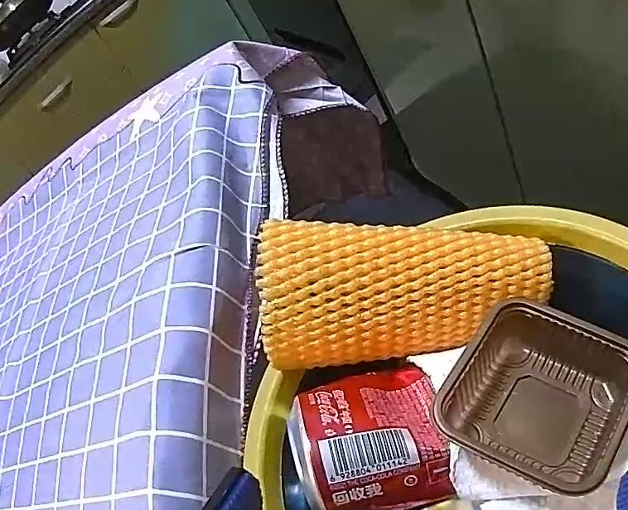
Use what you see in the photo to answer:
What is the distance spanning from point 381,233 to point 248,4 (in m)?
1.434

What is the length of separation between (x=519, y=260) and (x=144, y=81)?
1681 millimetres

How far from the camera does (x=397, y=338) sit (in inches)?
9.13

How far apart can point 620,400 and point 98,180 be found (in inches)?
16.79

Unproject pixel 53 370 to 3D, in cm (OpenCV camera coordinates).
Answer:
(-17.0, 6.4, 29.1)

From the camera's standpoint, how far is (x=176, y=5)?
60.28 inches

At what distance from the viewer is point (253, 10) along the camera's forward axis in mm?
1420

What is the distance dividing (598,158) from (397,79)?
0.475 m

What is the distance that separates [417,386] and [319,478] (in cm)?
6.5

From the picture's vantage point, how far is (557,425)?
177 mm

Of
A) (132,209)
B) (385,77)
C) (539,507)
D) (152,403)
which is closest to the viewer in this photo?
(539,507)

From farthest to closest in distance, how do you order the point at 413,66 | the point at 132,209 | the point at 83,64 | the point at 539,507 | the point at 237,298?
the point at 83,64 → the point at 413,66 → the point at 132,209 → the point at 237,298 → the point at 539,507

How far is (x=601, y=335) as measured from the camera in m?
0.176

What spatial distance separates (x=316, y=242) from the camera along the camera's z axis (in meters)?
0.232

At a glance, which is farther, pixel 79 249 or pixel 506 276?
pixel 79 249

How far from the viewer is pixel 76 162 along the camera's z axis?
0.459 m

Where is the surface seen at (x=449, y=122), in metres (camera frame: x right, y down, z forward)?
(0.225, -0.236, 0.851)

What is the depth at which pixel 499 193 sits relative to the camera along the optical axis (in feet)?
2.850

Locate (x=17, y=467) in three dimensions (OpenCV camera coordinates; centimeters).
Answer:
(-19.2, 11.6, 25.9)

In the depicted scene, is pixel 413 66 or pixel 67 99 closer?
pixel 413 66

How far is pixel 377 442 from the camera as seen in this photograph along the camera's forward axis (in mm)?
196

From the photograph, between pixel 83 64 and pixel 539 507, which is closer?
pixel 539 507

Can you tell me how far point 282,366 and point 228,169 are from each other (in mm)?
152
